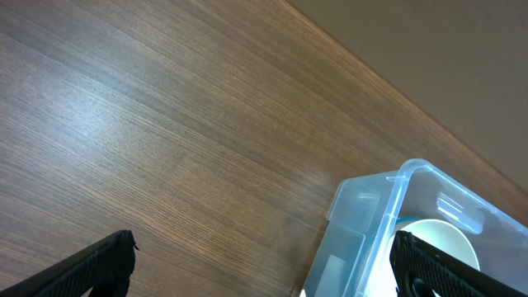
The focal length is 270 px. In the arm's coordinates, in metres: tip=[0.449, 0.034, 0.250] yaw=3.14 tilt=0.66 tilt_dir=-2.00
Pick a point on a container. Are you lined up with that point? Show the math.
Container: pixel (413, 193)
Spot straight below the gripper: (200, 202)
Error right in the image ≈ 0.257 m
Error up in the image ≈ 0.012 m
Image right, in the arm's axes = (cos(yaw), sin(yaw)) = (cos(3.14), sin(3.14)) = (-1.000, 0.002)
Image up, in the arm's axes = (-sin(yaw), cos(yaw)) = (-0.002, -1.000)
Move = error right · image right + error up · image up = 0.257 · (-1.000, 0.002) + 0.012 · (-0.002, -1.000) = (-0.257, -0.011) m
Goal = tip + move = (0.449, 0.034) + (-0.257, -0.011) = (0.192, 0.023) m
Distance to move = √((-0.257)² + (-0.011)²) = 0.257 m
Lined up (within 0.02 m)? 0.257 ≥ 0.02, so no
